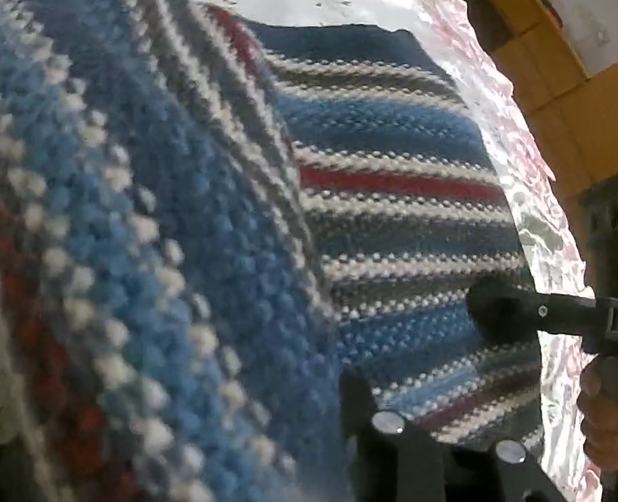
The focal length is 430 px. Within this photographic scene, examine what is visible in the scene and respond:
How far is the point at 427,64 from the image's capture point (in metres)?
0.220

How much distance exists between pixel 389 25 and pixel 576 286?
50.3cm

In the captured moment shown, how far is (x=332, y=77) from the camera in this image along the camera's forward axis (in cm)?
18.4

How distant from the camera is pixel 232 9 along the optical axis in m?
0.255

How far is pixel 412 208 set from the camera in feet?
0.549

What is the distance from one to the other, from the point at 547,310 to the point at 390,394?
0.105 metres

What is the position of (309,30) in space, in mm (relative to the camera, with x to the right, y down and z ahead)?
(4, -113, 199)

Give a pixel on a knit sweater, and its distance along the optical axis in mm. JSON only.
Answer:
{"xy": [398, 175], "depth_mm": 171}

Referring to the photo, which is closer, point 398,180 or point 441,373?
point 441,373

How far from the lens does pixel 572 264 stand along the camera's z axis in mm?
618

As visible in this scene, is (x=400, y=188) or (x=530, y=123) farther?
(x=530, y=123)

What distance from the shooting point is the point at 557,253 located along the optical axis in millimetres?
540

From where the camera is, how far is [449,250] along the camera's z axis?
6.72 inches

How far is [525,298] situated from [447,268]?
49mm

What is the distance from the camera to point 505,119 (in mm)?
576

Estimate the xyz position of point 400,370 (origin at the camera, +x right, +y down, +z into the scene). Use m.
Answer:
(0.031, 0.039, 0.134)

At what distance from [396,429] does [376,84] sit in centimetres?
16.0
